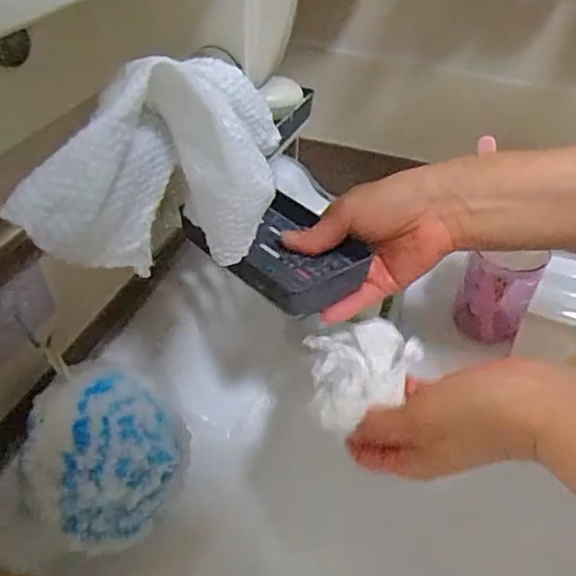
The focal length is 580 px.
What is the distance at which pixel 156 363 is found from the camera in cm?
44.0

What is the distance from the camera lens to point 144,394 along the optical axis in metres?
0.372

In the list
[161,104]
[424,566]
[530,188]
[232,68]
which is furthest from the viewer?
[424,566]

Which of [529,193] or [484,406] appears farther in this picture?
[529,193]

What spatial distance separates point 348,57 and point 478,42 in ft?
0.394

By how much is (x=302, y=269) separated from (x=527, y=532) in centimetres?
29.3

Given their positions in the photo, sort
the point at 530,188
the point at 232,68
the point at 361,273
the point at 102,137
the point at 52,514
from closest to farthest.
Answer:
the point at 102,137, the point at 232,68, the point at 52,514, the point at 530,188, the point at 361,273

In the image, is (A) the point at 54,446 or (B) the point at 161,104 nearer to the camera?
(B) the point at 161,104

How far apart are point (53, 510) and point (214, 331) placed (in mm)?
199

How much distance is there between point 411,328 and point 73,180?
0.400 meters

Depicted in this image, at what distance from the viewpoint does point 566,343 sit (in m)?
0.539

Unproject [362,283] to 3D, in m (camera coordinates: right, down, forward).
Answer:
(0.051, -0.003, 0.398)

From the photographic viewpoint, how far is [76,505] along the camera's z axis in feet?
1.038

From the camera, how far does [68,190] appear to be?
0.645ft

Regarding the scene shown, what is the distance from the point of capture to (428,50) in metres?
0.521

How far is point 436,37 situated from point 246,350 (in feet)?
1.064

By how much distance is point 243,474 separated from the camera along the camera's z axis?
0.464 m

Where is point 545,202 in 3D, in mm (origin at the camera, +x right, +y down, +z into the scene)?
(157, -52, 350)

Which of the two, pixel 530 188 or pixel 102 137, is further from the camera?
pixel 530 188

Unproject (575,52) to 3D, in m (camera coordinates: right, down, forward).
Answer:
(0.239, -0.195, 0.472)

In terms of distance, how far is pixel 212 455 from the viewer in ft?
1.474

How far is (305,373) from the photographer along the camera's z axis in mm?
512

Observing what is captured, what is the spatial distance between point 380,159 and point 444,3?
15.9 centimetres
